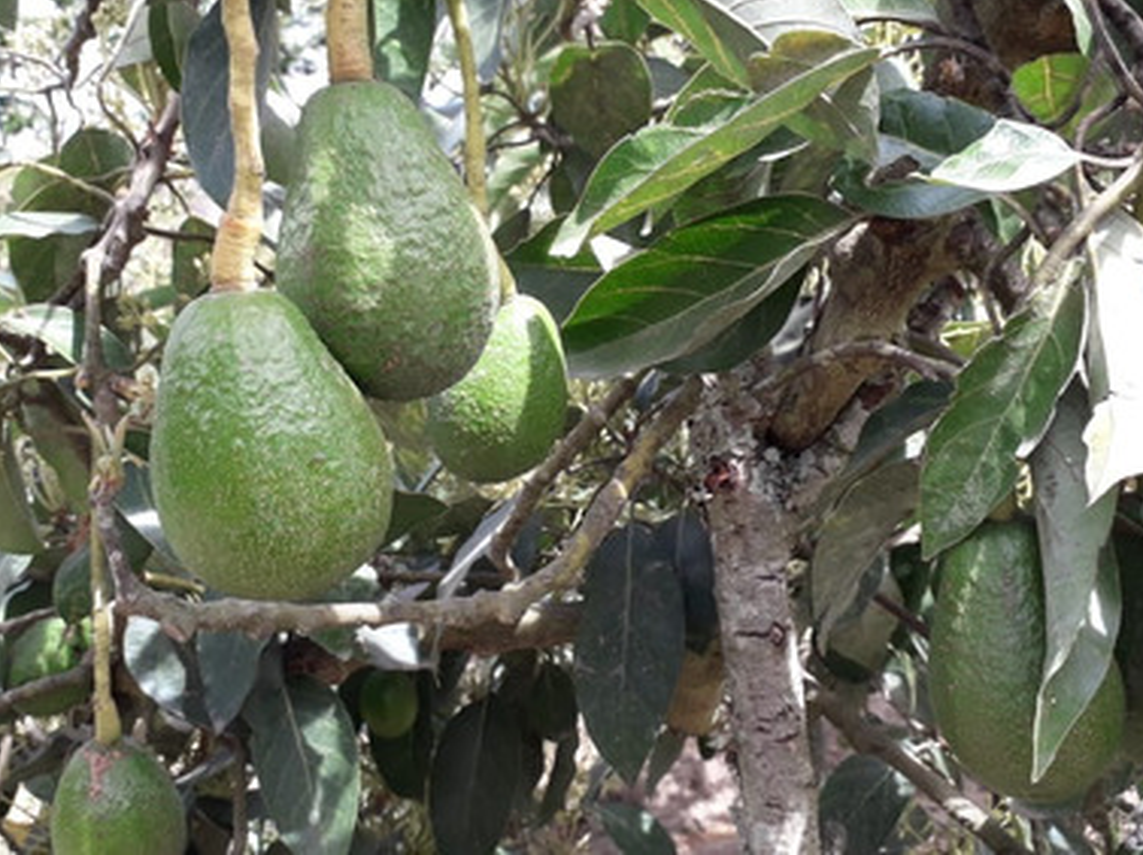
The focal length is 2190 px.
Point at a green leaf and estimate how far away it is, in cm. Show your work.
Location: (1071, 577)
Edges: (1041, 777), (1074, 386)
Size in pixels = sqrt((1074 - 1041)**2 + (777 - 386)**2) = 392 px
True size ~ 15.1 cm
Distance = focal length * true size / size in pixels = 2190 * 15.1 / 392 = 84.4 cm
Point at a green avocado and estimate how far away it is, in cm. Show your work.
Location: (386, 244)
Edges: (341, 83), (429, 395)
Size in pixels = sqrt((429 - 341)**2 + (395 - 83)**2) = 324 px
True size ~ 11.2 cm
Distance = focal length * true size / size in pixels = 2190 * 11.2 / 324 = 75.7 cm
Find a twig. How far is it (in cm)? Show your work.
Location: (410, 607)
Edges: (125, 613), (695, 407)
Size in pixels = sqrt((695 - 125)**2 + (613 - 407)**2) = 606 px
True size ~ 24.4 cm
Distance = focal length * true size / size in pixels = 2190 * 24.4 / 606 = 88.2 cm
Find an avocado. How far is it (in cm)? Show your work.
Location: (265, 453)
Edges: (219, 295), (307, 595)
Size in pixels = sqrt((307 - 219)**2 + (595 - 295)**2) = 313 px
True size ~ 10.3 cm
Distance = focal length * true size / size in pixels = 2190 * 10.3 / 313 = 72.1 cm
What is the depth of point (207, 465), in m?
0.719
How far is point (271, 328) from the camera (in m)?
0.724
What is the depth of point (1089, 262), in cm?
84.7
